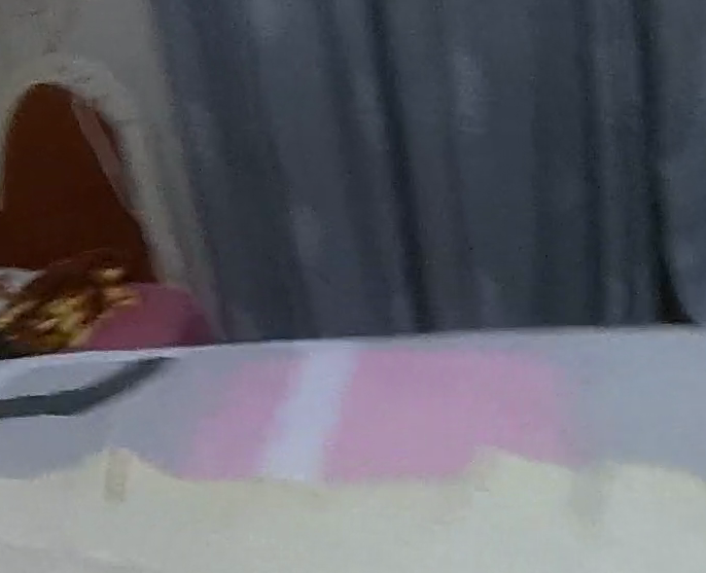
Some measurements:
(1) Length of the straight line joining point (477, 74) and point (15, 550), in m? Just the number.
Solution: 0.982
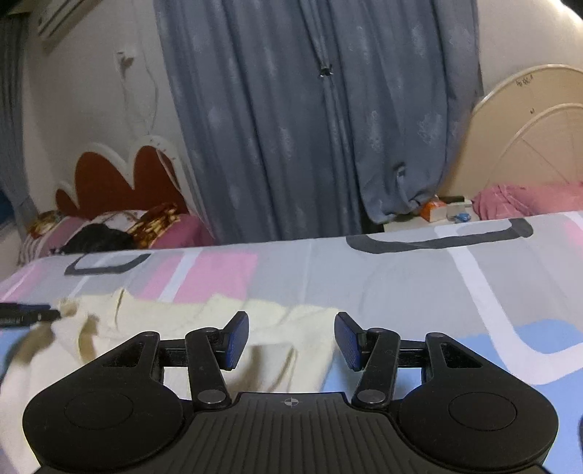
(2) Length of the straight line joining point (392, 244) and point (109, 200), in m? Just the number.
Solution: 1.698
